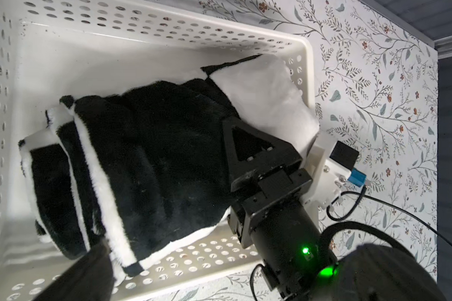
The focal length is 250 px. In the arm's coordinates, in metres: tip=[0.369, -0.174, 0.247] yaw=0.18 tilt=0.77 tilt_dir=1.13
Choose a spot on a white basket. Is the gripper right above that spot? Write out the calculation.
White basket: at (52, 37)
Where the gripper would land: (157, 201)
Offset right in the picture ≈ -0.089 m
Offset up in the picture ≈ 0.146 m
Picture right, in the arm's axes = (cos(yaw), sin(yaw)) = (cos(0.18), sin(0.18)) = (0.984, 0.179)
Picture up, in the arm's axes = (-sin(yaw), cos(yaw)) = (-0.179, 0.984)
Move = offset right * picture right + offset up * picture up = -0.089 * (0.984, 0.179) + 0.146 * (-0.179, 0.984) = (-0.114, 0.128) m
Target = tip + move = (0.369, -0.174) + (-0.114, 0.128) = (0.255, -0.046) m
Length of the move = sqrt((-0.114)^2 + 0.128^2) = 0.171 m
Lined up (within 0.02 m)? 0.171 >= 0.02, so no
